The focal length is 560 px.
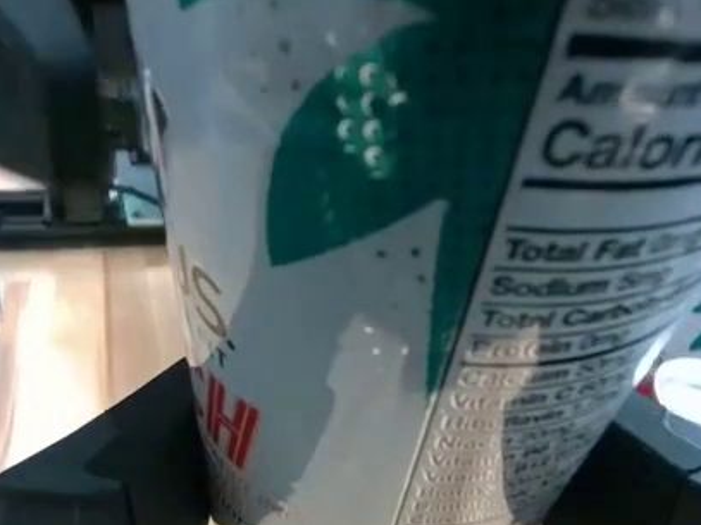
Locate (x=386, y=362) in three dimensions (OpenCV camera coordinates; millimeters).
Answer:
(3, 10, 54)

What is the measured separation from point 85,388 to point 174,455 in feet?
1.05

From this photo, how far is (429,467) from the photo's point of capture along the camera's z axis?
62mm

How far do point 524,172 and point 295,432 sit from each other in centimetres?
3.7

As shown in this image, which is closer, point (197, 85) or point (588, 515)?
point (197, 85)

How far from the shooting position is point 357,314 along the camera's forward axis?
0.05m

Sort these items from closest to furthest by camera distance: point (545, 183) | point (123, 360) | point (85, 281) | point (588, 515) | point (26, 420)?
1. point (545, 183)
2. point (588, 515)
3. point (26, 420)
4. point (123, 360)
5. point (85, 281)

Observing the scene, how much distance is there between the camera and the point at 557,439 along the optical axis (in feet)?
0.21

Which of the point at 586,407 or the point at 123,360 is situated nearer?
the point at 586,407

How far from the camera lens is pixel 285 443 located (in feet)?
0.21

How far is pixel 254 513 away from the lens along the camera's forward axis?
0.242ft

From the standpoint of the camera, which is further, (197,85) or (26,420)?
(26,420)

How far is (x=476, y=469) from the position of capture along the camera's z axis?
63 millimetres

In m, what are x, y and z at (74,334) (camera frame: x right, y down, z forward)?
(-0.195, 0.051, 0.384)

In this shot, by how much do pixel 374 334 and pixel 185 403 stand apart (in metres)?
0.04

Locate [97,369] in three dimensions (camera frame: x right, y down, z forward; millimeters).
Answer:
(-168, 71, 362)

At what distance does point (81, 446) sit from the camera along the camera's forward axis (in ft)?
0.21

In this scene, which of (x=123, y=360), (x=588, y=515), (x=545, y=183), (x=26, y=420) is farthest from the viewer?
(x=123, y=360)

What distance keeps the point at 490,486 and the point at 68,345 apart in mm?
376

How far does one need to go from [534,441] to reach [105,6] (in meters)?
0.13

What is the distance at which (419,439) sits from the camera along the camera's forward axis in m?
0.06

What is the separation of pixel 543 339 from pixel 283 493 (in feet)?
0.12

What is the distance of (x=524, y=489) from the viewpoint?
0.07m
